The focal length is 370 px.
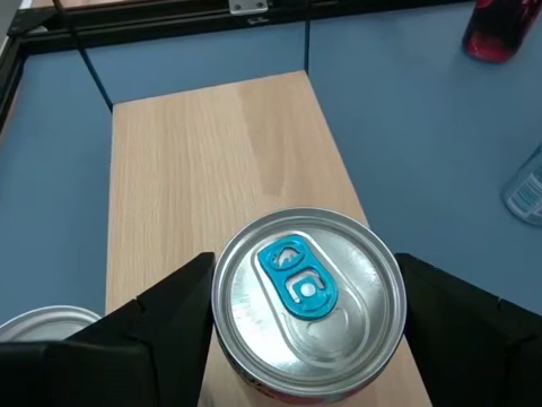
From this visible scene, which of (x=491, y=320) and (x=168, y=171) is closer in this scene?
(x=491, y=320)

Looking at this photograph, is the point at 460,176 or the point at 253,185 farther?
the point at 460,176

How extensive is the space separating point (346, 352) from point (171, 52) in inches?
19.10

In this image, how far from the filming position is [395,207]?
13.06 inches

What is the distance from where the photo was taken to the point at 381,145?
1.235 ft

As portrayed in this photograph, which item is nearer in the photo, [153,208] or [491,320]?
[491,320]

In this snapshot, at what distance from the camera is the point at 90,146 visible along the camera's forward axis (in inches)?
15.28

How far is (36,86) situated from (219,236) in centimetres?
35.7

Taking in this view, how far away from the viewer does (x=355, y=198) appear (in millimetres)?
289

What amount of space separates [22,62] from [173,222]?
38.4 cm

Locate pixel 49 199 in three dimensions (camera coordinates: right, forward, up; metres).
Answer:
(-0.213, 0.349, 0.004)

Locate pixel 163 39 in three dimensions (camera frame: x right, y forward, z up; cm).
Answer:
(-14.9, 50.6, 22.7)

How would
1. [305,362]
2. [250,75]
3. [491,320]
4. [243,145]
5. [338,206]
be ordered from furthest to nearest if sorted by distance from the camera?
[250,75] > [243,145] > [338,206] > [305,362] > [491,320]

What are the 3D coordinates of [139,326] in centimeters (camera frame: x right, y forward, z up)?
(-2.3, 6.4, -2.2)

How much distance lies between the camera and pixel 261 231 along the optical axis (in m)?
0.110

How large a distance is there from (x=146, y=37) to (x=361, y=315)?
520 mm

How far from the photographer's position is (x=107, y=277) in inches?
10.11

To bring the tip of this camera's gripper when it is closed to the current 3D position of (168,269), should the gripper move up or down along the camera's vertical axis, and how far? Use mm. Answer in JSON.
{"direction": "down", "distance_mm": 27}

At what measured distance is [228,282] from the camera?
102 millimetres

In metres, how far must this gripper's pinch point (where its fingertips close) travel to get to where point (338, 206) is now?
0.181

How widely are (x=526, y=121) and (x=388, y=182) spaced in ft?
0.583

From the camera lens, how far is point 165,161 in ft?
1.046

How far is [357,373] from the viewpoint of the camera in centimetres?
8.9

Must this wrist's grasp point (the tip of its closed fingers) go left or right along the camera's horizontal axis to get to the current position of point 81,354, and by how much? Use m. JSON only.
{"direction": "left", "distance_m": 0.033}

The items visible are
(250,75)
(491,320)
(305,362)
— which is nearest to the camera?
(491,320)

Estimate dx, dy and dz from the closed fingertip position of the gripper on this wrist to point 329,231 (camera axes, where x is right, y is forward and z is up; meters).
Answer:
(0.007, 0.000, 0.012)

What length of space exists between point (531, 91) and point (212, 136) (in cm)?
36.5
